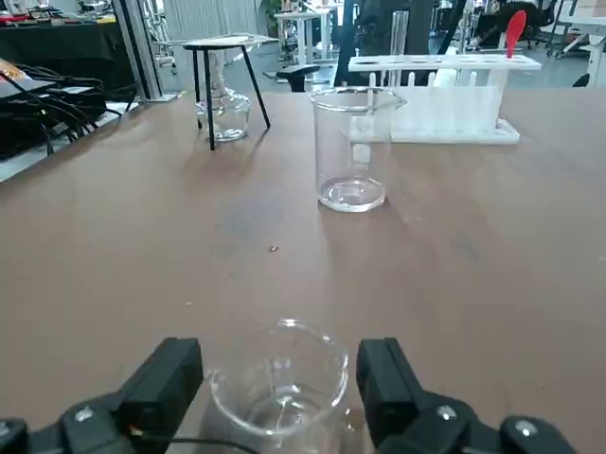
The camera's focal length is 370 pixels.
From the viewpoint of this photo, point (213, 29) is 455.1 centimeters away.
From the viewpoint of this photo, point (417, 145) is 48.4 centimeters away.
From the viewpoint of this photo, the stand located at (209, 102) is 47.7 centimeters away.
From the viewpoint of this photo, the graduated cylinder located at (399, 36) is 45.8 centimeters away.
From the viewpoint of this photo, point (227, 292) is 25.9 centimeters away.
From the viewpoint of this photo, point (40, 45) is 357.3 centimeters away.
